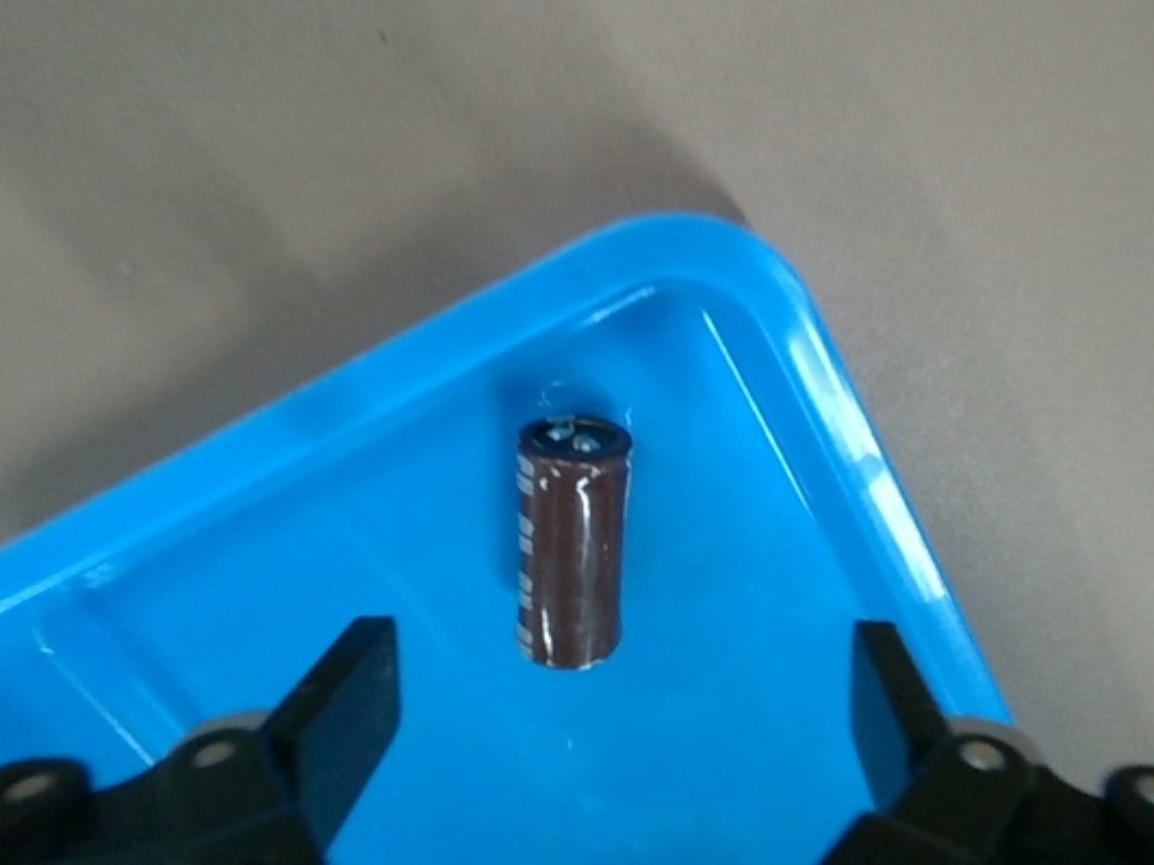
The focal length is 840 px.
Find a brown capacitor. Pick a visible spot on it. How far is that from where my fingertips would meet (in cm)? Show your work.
Where the fingertips would meet: pixel (624, 671), depth ≈ 16.4 cm
Brown capacitor: pixel (569, 543), depth ≈ 21.1 cm
Ahead = object depth − fingertip depth = 21.1 − 16.4 = 4.7 cm
Right of the fingertips ≈ -1.7 cm
Down from the fingertips ≈ -1.5 cm
Straight-line distance = √(ahead² + right² + down²) = √(4.7² + (-1.7)² + (-1.5)²) = 5.2 cm
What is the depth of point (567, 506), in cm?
20.8
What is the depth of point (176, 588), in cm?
23.9
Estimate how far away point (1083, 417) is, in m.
0.239
